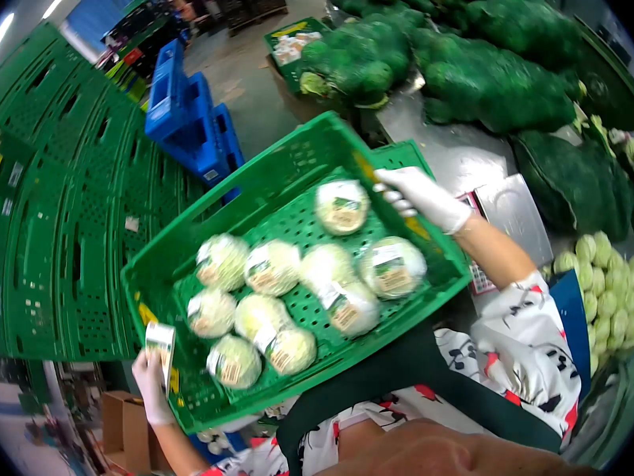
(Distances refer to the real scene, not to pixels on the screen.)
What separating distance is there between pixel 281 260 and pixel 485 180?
807 millimetres

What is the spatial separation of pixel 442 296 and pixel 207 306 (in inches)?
17.68

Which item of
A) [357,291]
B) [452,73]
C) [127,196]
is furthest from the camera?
[127,196]

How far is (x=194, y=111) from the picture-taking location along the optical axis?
1284 millimetres

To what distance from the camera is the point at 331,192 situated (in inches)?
19.11

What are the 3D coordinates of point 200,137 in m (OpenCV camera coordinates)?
(-0.667, -0.574, 1.201)

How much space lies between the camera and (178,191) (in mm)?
1146

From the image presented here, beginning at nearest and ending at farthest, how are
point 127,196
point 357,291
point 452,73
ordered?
point 357,291 → point 452,73 → point 127,196

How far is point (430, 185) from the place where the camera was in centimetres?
32.2

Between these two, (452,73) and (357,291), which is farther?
(452,73)

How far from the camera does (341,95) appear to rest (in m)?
0.770

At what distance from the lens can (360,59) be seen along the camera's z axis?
2.270ft

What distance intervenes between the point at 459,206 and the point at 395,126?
66.8cm

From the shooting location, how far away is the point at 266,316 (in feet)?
1.533

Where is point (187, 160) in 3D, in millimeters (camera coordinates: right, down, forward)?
(-713, -428, 1165)

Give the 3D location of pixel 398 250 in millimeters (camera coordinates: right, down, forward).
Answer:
(146, 23, 424)

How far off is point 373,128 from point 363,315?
1.276 metres

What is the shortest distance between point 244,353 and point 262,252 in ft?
0.732

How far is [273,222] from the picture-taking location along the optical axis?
629mm

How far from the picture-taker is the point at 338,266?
0.456 m

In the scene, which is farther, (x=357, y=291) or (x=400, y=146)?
(x=400, y=146)

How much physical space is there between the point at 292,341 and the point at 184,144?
1.235 m
